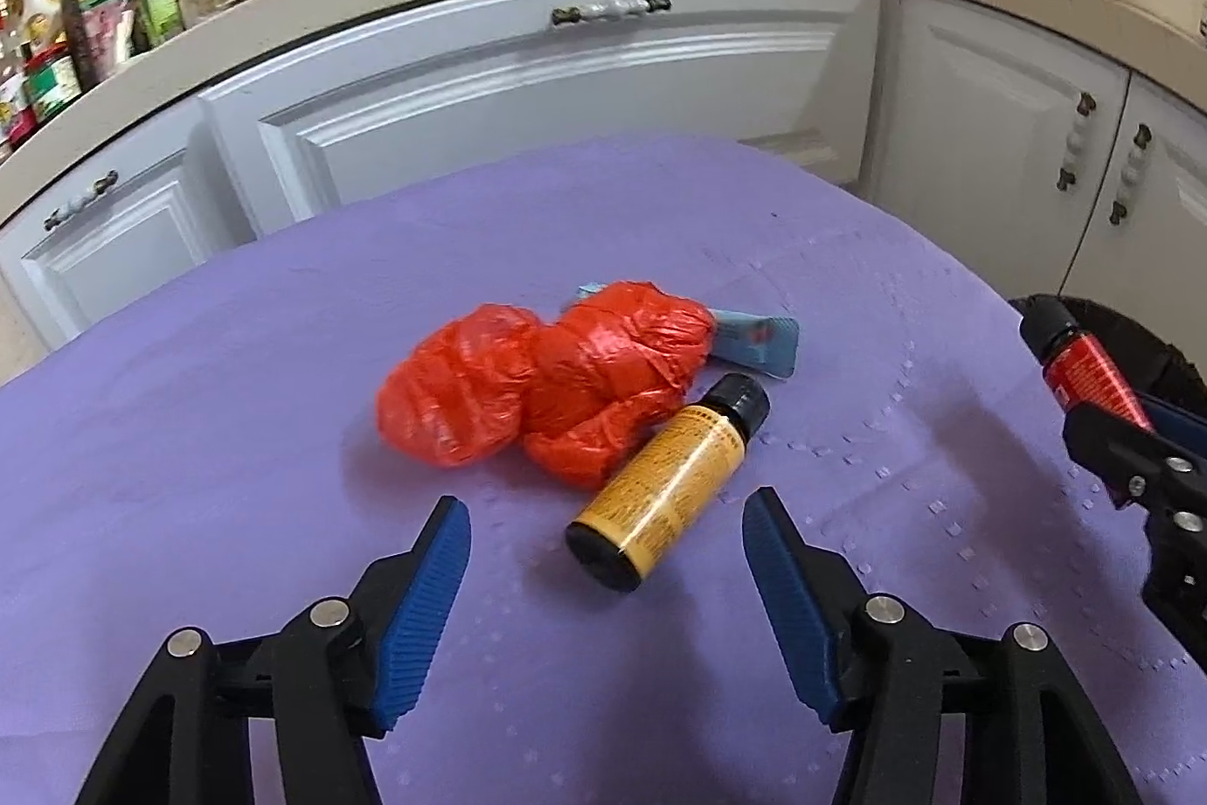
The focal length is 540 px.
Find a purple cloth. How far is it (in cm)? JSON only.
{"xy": [600, 752], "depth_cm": 10.2}
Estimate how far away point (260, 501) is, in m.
0.16
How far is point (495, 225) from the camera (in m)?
0.27
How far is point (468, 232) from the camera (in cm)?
26.5
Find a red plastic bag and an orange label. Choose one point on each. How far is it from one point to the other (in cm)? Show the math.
Red plastic bag: pixel (449, 405), depth ≈ 14.0 cm
Orange label: pixel (653, 500), depth ≈ 12.7 cm
Offset across the image ≈ 5.8 cm
Depth offset = 14.0 − 12.7 = 1.3 cm
Distance = √(offset across the image² + depth offset²) = √(5.8² + 1.3²) = 5.9 cm
